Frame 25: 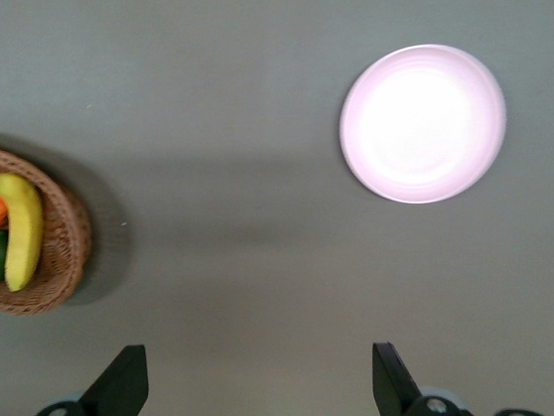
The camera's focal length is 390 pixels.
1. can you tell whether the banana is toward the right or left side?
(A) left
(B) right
A
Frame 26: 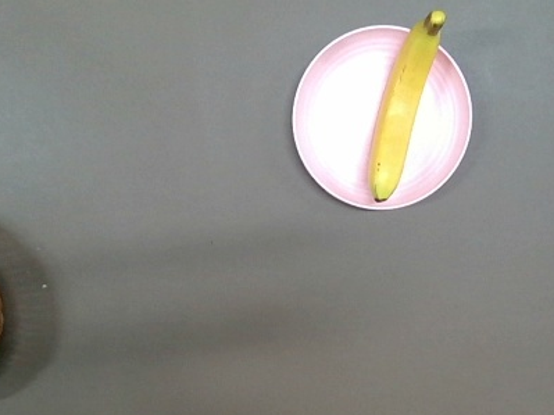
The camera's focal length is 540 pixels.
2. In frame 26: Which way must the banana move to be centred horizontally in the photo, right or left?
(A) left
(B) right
A
